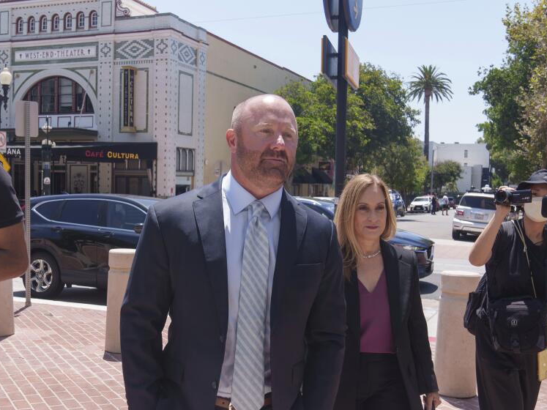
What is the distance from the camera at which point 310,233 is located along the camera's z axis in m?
2.56

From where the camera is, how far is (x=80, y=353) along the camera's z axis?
21.3 ft

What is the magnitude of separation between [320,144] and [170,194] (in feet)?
34.3

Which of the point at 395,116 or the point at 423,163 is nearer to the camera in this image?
the point at 395,116

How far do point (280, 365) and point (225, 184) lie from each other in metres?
0.75

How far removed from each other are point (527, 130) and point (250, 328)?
26.4 metres

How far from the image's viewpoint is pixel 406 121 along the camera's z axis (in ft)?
143

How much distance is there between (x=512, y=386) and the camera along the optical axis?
372 cm

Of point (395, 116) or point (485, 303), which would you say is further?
point (395, 116)

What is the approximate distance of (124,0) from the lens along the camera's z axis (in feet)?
110

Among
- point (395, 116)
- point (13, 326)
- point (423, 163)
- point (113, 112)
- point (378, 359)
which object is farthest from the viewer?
point (423, 163)

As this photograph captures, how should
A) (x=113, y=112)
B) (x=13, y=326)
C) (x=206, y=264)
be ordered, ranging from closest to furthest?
(x=206, y=264)
(x=13, y=326)
(x=113, y=112)

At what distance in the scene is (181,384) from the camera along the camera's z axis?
7.80 ft

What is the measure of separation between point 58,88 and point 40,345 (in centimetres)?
2928

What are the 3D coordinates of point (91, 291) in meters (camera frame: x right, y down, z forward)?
(-3.04, 1.45, 10.75)

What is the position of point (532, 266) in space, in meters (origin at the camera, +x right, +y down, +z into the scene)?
(1.53, 0.36, 3.83)

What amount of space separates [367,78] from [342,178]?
1335 inches

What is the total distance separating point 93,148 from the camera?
94.7 feet

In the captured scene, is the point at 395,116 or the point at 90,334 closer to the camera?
the point at 90,334

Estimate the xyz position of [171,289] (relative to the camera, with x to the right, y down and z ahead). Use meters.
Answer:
(-0.39, 0.32, 2.47)

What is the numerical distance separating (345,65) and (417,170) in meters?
48.2

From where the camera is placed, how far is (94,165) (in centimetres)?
3328

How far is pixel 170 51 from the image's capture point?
31042 mm
